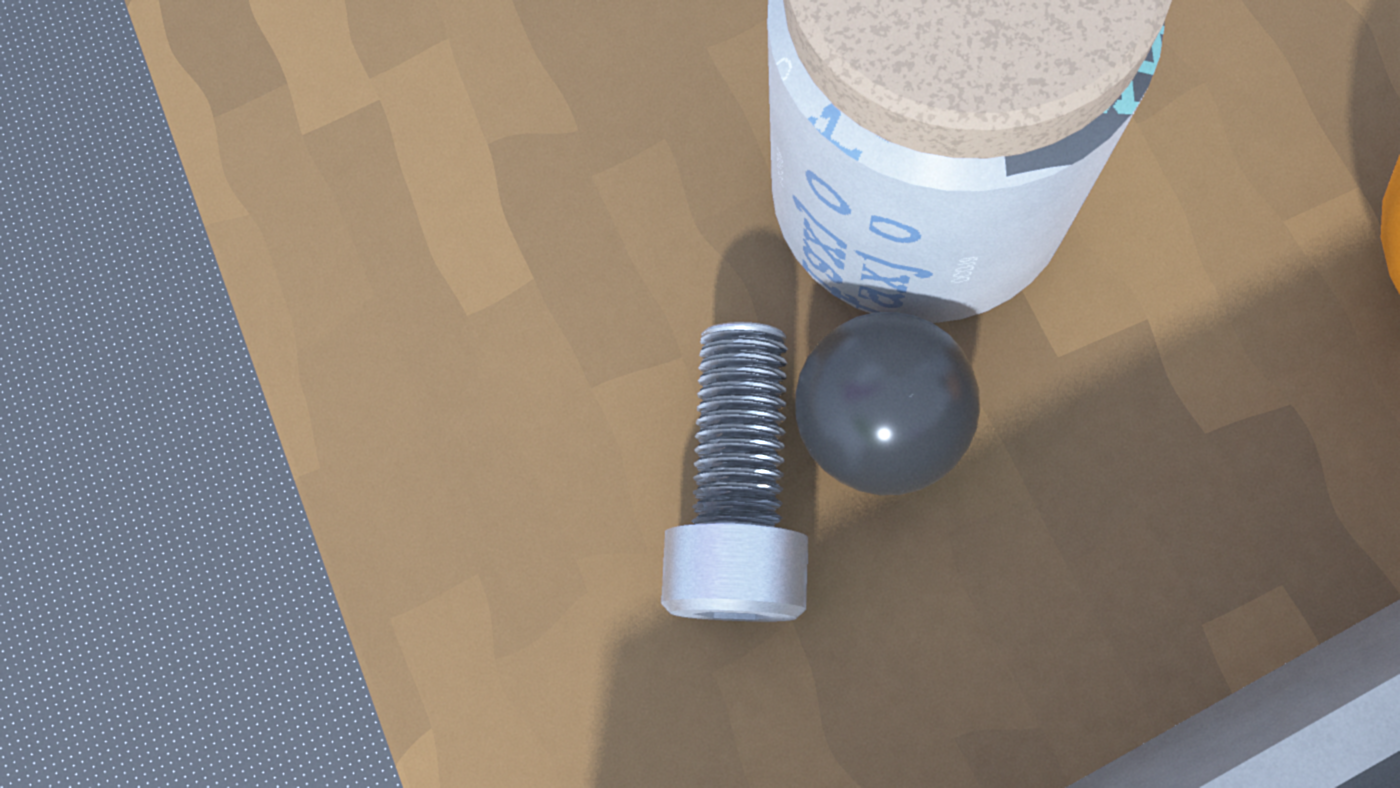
Farther one, the spot at <961, 20> or the spot at <1273, 453>?
The spot at <1273, 453>
Please identify which of the spot at <941, 103> and the ball at pixel <887, 403> is nearest the camera.
The spot at <941, 103>
What depth does the camera see the bolt at pixel <737, 490> at? Round it.
Approximately 0.28 metres
